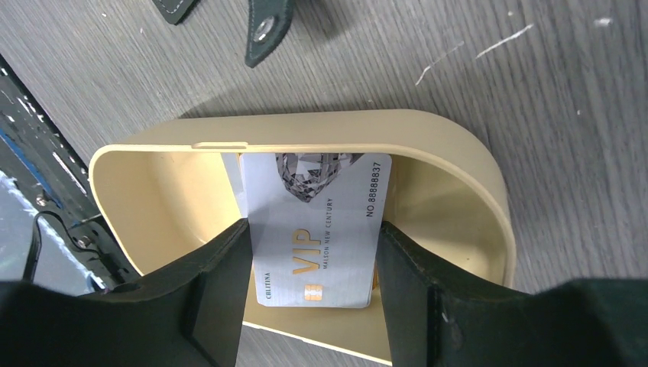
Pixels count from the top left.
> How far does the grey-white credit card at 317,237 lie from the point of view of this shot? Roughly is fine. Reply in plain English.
The depth is 14 centimeters.
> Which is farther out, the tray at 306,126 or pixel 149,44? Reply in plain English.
Pixel 149,44 is further.
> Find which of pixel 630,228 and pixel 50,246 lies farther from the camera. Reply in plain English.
Probably pixel 50,246.
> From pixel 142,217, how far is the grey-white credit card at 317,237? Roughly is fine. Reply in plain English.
Best guess: 11 centimeters.
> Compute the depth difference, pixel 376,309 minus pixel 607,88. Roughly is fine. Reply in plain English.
Approximately 7 centimeters.
